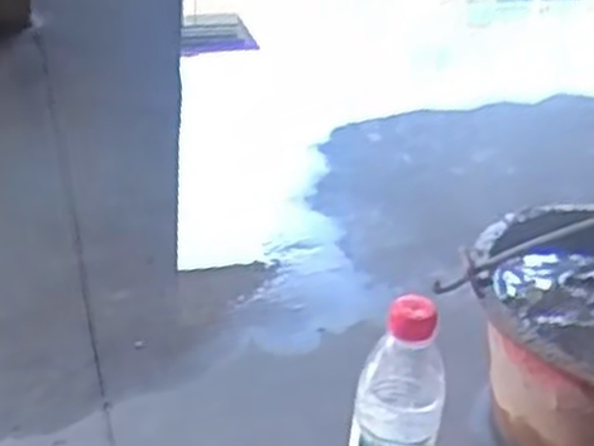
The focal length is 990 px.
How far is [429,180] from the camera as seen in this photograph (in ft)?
4.317

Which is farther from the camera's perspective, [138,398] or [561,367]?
[138,398]

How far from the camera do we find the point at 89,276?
107.2 centimetres

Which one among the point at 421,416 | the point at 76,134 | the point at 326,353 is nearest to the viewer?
the point at 421,416

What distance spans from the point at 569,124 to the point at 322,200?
1.432ft

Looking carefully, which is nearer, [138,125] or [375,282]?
[375,282]

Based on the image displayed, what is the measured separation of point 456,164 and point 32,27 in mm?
759

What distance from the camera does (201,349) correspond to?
0.988 metres

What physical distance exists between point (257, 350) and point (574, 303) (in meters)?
0.307

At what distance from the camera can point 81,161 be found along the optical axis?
1299 millimetres

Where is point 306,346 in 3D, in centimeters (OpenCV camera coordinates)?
(0.9, 12.6, 100.5)

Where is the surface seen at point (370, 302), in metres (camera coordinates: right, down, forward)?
(0.080, 0.086, 1.074)

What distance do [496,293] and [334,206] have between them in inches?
16.34

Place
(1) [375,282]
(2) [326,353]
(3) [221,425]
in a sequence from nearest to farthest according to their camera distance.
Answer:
(3) [221,425]
(2) [326,353]
(1) [375,282]

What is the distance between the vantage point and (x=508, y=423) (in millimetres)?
883

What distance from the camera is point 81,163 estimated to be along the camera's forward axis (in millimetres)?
1296

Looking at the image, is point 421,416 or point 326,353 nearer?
point 421,416

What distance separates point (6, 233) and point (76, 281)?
0.138 m

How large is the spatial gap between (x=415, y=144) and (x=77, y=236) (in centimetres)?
51.2

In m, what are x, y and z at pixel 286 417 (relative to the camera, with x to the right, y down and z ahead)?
(-0.010, 0.182, 0.916)

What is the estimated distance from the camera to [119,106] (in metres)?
1.442

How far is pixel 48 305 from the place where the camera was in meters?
1.023

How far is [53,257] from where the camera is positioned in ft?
3.594
